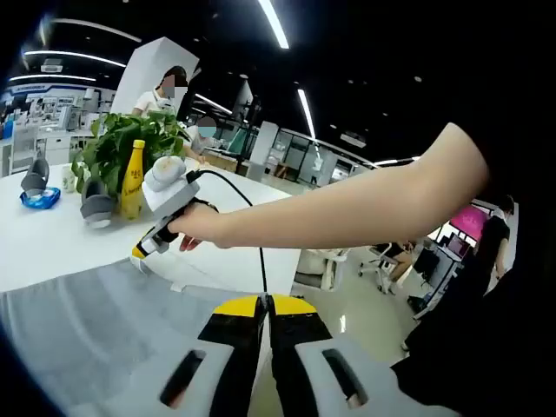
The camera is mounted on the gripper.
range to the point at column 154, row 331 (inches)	7.0
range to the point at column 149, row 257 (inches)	12.2
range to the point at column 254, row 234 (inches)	7.9
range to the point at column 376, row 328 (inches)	50.7
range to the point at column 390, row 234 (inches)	6.1
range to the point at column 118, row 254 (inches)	10.6
